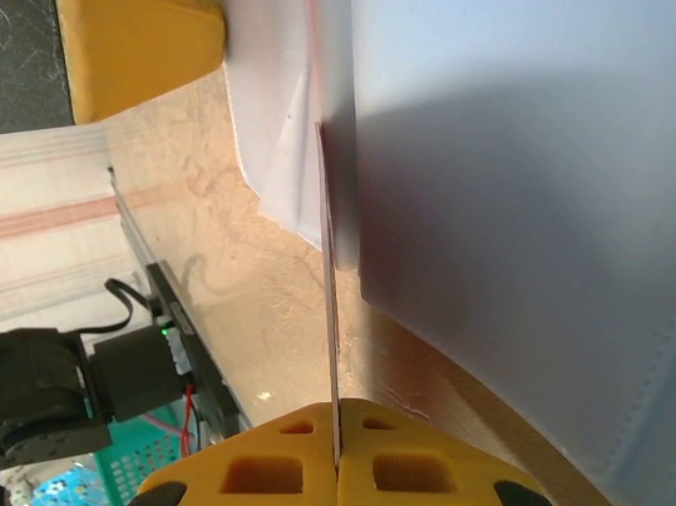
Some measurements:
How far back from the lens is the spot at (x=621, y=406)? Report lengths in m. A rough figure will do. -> about 0.06m
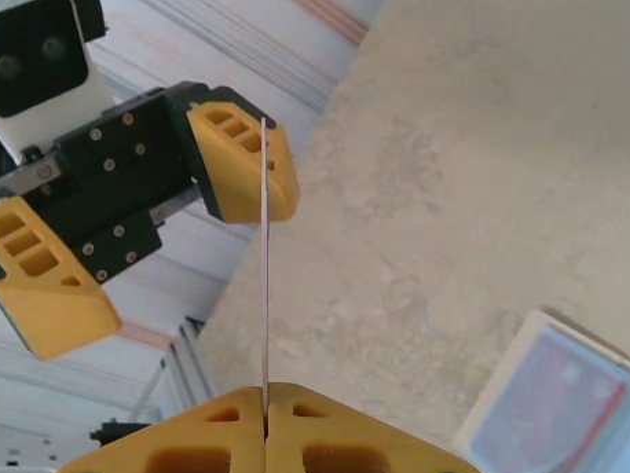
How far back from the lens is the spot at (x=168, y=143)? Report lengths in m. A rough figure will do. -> about 0.24m
